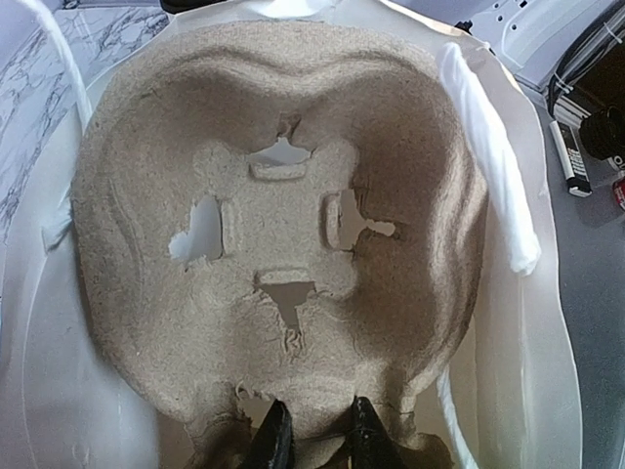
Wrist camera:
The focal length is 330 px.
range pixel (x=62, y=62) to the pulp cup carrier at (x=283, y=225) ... 54.8cm
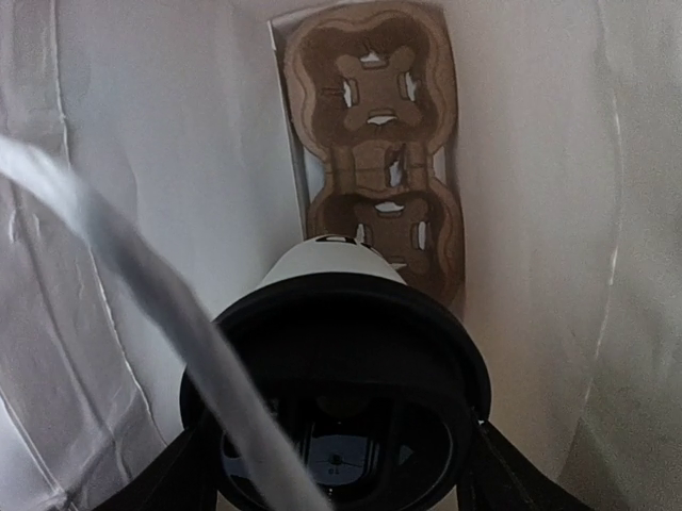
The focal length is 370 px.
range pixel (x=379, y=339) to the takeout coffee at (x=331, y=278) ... 1.8cm
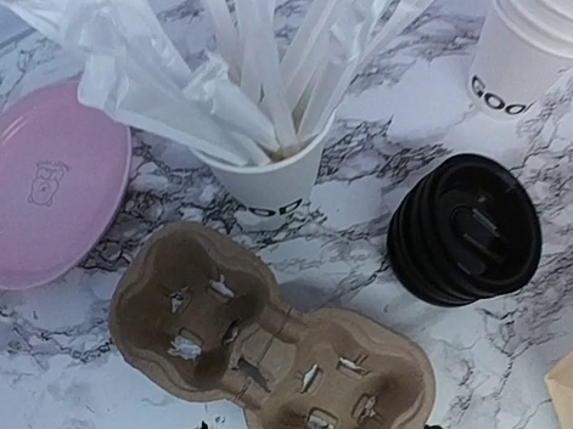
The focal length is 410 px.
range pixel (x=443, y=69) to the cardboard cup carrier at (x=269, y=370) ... 30.4cm
